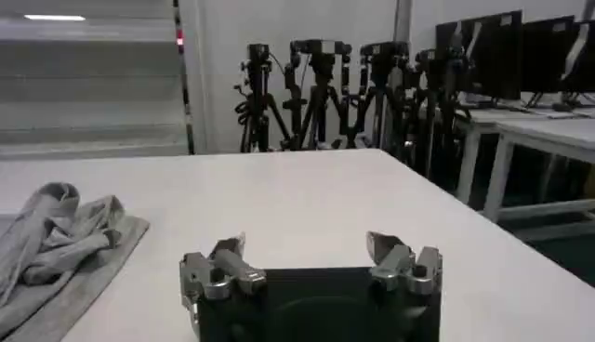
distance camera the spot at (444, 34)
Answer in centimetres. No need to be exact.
around 168 centimetres
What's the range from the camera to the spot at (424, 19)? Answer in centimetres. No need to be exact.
around 172 centimetres
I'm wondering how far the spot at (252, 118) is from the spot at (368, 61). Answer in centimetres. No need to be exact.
around 67 centimetres
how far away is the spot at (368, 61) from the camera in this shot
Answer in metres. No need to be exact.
around 1.43 metres
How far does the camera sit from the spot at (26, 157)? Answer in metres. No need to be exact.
around 0.96 metres
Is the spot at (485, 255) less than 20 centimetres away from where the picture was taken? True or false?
false
